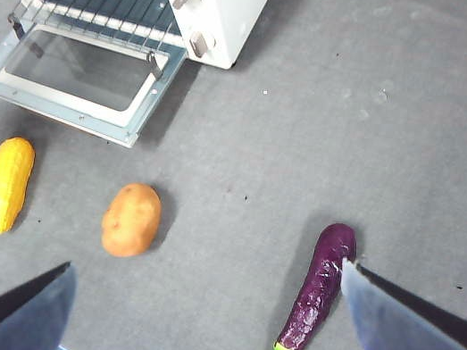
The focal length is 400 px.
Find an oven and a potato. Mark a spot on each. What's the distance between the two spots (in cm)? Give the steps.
Oven: at (220, 13), depth ≈ 45.7 cm
Potato: at (131, 220), depth ≈ 46.0 cm
Gap across the image ≈ 25.5 cm
Depth gap = 46.0 − 45.7 = 0.3 cm
Total distance = √(gap across the image² + depth gap²) = √(25.5² + 0.3²) = 25.5 cm
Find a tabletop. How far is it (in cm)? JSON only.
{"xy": [296, 134], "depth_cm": 51.8}
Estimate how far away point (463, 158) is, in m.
0.469
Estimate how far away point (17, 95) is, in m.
0.575
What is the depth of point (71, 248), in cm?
52.0
